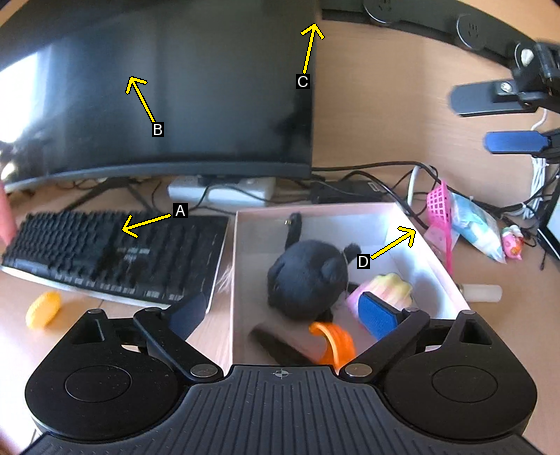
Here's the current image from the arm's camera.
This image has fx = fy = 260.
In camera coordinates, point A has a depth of 30.6 centimetres.
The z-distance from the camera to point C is 22.2 centimetres.
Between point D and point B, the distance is 39.9 centimetres.
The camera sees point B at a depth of 26.2 centimetres.
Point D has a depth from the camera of 26.6 centimetres.
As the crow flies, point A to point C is 34.3 centimetres.
